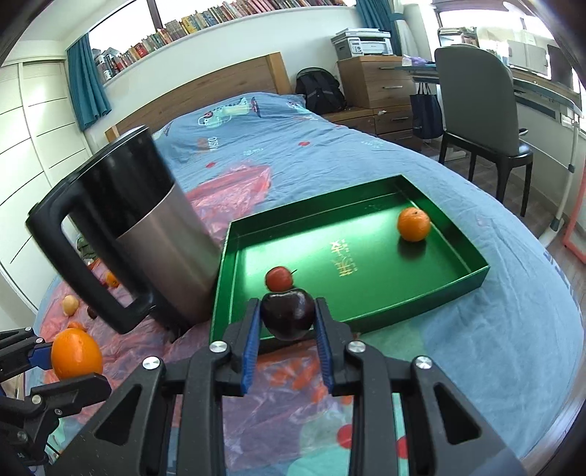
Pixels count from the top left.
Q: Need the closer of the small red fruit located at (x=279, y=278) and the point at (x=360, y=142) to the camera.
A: the small red fruit located at (x=279, y=278)
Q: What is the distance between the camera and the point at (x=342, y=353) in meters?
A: roughly 0.076 metres
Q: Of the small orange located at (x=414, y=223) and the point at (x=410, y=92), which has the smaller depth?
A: the small orange located at (x=414, y=223)
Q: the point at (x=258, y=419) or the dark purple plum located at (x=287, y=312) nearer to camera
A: the dark purple plum located at (x=287, y=312)
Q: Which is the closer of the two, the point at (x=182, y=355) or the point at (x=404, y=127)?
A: the point at (x=182, y=355)
